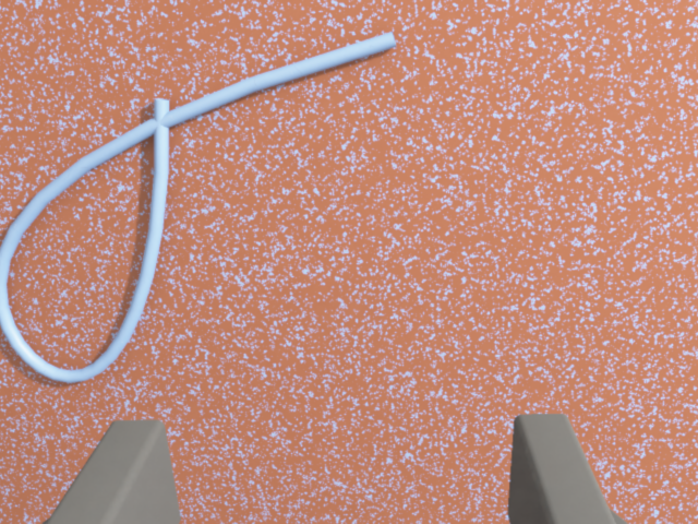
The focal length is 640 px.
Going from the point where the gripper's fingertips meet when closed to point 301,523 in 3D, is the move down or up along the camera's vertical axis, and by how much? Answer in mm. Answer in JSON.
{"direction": "down", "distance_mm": 76}

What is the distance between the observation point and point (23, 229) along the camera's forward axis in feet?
0.85

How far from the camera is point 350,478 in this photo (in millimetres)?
278

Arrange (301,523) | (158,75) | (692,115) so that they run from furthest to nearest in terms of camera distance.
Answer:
(301,523) → (158,75) → (692,115)

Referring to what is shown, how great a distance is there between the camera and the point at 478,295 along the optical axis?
245 mm

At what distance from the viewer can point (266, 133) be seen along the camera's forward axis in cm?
23.7

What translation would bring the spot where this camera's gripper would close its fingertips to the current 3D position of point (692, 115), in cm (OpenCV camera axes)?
(12.0, -9.3, 8.6)

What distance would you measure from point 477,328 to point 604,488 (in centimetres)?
9.1

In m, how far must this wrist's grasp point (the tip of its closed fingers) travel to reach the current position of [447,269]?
0.13

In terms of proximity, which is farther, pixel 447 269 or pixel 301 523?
pixel 301 523

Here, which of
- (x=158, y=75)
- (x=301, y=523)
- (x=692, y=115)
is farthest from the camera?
(x=301, y=523)

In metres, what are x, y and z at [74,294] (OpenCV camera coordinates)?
(-0.113, 0.013, 0.268)

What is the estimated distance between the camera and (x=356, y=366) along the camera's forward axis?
0.856 feet

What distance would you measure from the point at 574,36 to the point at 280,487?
218 mm

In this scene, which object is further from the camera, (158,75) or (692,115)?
(158,75)

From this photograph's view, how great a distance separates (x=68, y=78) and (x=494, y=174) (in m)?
0.16

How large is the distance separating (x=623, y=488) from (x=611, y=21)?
0.609ft

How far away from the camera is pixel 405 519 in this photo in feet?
0.92

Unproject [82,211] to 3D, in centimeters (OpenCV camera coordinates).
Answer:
(-10.5, -2.0, 25.6)

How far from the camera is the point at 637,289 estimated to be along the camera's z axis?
0.772 feet

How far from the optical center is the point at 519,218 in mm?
234

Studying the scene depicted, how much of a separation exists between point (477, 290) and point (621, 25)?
4.16 inches

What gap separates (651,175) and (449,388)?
0.368 feet

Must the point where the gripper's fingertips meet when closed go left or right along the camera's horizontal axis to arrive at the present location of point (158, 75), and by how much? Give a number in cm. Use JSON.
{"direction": "left", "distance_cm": 6.8}

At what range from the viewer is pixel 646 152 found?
8.67 inches

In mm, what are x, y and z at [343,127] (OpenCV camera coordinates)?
(-2, -49, 232)
